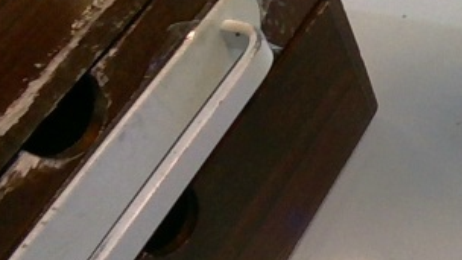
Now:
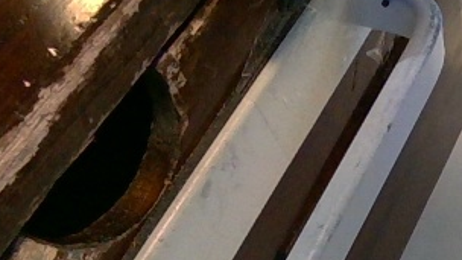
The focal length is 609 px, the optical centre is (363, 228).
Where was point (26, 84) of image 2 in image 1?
[24, 80]
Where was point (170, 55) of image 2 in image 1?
[98, 66]
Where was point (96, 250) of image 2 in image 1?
[60, 162]
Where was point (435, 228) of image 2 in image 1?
[345, 194]
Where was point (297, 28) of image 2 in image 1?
[180, 50]
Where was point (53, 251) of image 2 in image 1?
[38, 159]
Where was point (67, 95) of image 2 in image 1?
[42, 84]
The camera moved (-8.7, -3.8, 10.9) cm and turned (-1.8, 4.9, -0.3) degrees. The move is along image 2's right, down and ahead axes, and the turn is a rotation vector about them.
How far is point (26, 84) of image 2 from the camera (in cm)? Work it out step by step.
Same point in image 1: (24, 80)
Lens distortion: small
Corrected for the turn = (24, 80) rotated by (1.8, -4.9, 0.3) degrees = (-50, 49)
Shift in x = -50 − 26 = -76 px
Pixels from centre = -50 − 363 = -413 px
Depth = (focal length × move right − pixels from centre × move ahead) ÷ shift = (609 × (-8.7) − (-413) × 10.9) ÷ (-76) = (-5298.3 − (-4501.7)) ÷ (-76) = -796.6 ÷ (-76) = 10.5 cm
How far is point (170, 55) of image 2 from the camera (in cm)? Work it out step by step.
Same point in image 1: (98, 66)
Lens distortion: small
Corrected for the turn = (98, 66) rotated by (1.8, -4.9, 0.3) degrees = (32, 36)
Shift in x = 32 − 170 = -138 px
Pixels from centre = 32 − 363 = -331 px
Depth = (focal length × move right − pixels from centre × move ahead) ÷ shift = (609 × (-8.7) − (-331) × 10.9) ÷ (-138) = (-5298.3 − (-3607.9)) ÷ (-138) = -1690.4 ÷ (-138) = 12.2 cm
